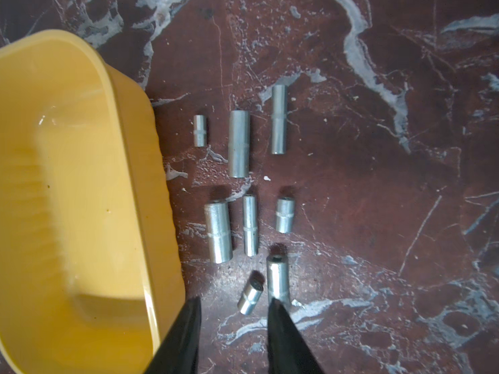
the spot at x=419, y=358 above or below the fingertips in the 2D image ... Below.
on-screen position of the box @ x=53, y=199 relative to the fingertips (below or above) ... Above.
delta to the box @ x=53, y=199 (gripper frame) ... 191 mm left, then 36 mm down, then 143 mm forward.
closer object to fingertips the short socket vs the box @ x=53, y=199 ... The short socket.
